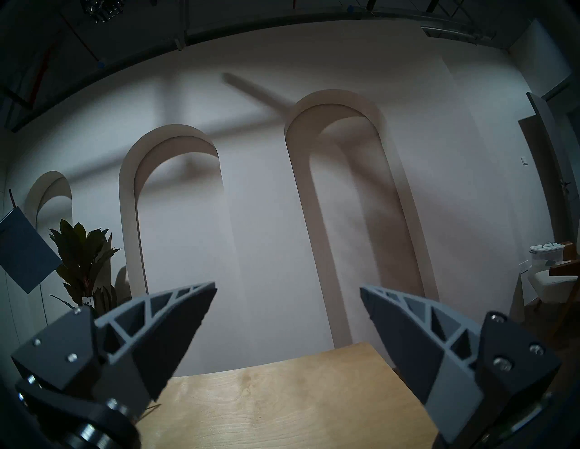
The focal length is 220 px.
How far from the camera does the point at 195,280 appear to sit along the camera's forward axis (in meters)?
1.605

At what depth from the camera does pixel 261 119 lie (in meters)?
1.587

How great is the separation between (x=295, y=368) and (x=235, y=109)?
5.538 ft

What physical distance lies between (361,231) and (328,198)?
14.03 inches

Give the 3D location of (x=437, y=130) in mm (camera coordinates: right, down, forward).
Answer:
(1189, -746, 1582)

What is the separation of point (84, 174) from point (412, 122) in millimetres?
2643

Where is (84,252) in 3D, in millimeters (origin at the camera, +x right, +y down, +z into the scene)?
(-1274, 175, 1203)

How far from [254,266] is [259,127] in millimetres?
998

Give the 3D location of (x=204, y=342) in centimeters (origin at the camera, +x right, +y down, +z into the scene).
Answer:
(-61.0, 86.5, 154.2)

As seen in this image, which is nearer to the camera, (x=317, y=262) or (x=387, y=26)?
(x=317, y=262)

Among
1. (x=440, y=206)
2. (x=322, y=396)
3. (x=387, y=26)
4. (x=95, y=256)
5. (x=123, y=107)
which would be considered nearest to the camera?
(x=322, y=396)

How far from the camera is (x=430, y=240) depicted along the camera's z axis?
4.783 ft

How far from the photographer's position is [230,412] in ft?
1.316

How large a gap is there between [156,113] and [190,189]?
669 mm

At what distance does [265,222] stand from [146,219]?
0.989 metres

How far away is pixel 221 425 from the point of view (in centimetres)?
36.3

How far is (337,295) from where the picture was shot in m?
1.593

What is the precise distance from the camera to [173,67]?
1.665m

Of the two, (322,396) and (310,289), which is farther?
(310,289)

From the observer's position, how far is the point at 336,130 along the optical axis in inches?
70.19

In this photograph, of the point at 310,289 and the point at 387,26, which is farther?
the point at 387,26

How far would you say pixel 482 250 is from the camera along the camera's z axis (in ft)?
4.730

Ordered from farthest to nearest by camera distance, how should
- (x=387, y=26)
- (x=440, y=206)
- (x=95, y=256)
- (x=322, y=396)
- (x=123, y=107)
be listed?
(x=387, y=26)
(x=123, y=107)
(x=440, y=206)
(x=95, y=256)
(x=322, y=396)
